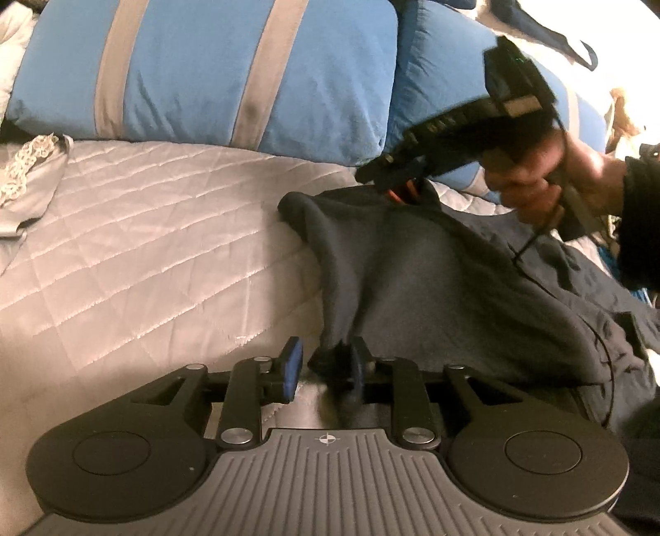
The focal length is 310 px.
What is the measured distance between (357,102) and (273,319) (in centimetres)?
29.8

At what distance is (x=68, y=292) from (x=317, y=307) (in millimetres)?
174

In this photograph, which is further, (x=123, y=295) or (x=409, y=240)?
(x=409, y=240)

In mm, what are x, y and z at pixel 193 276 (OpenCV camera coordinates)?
(-90, -1, 196)

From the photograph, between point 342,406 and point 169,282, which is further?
point 169,282

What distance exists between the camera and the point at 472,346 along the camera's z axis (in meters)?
0.18

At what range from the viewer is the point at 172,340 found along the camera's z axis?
0.16 m

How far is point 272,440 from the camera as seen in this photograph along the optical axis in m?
0.06

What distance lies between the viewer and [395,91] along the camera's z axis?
370 millimetres

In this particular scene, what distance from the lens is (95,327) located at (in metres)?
0.14

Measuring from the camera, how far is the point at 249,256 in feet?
0.74

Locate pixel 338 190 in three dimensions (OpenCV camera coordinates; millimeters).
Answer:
(12, -90, 313)

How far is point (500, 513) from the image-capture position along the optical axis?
0.04m

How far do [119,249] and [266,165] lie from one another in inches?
8.43

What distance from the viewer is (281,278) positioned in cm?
21.7

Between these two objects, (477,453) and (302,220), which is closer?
(477,453)

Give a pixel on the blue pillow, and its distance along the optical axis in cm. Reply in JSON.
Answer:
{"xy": [231, 70], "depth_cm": 28.5}

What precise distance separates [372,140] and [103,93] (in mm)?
353
